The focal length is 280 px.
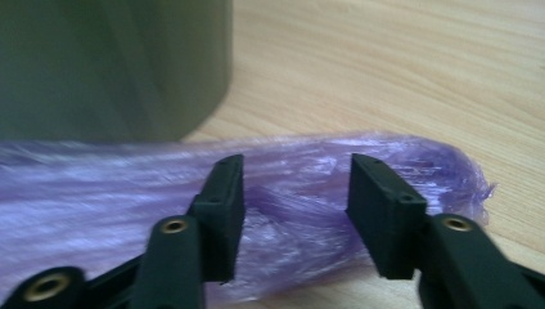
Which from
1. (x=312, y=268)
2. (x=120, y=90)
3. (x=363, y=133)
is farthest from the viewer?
(x=363, y=133)

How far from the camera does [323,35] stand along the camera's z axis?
0.226 metres

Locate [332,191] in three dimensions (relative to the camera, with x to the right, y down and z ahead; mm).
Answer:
(26, 16, 121)

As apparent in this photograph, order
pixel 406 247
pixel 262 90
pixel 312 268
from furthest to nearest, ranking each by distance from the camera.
pixel 262 90 > pixel 312 268 > pixel 406 247

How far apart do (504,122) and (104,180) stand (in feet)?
0.730

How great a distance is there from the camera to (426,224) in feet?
0.221

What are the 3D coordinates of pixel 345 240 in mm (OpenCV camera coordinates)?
(26, 30, 98)

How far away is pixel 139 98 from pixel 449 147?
0.158 meters

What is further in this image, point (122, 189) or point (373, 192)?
point (122, 189)

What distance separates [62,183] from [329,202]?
0.110m

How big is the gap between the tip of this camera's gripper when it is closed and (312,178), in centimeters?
1.9

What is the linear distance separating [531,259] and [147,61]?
0.592ft

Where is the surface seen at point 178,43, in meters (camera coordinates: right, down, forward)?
(-0.040, -0.047, 0.119)

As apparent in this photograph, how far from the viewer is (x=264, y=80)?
188 millimetres

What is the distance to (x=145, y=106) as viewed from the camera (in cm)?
12.8

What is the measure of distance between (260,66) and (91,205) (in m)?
0.136

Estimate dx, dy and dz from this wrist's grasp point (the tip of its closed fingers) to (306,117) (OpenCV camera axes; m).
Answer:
(0.012, -0.028, 0.056)

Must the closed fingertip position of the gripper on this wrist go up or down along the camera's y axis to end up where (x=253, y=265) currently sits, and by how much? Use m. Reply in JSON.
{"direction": "down", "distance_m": 0.030}

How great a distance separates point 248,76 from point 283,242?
127 millimetres

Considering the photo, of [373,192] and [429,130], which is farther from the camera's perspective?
[429,130]

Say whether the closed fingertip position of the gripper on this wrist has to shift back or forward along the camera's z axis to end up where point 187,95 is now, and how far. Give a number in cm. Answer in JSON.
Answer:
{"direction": "forward", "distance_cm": 2.9}

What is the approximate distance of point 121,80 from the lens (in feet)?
0.373

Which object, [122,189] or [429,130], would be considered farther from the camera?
[429,130]

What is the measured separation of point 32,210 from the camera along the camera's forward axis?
104mm

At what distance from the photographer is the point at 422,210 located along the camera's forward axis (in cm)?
6.7

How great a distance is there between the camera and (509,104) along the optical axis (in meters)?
0.180

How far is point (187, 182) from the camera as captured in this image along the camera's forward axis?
0.427 feet
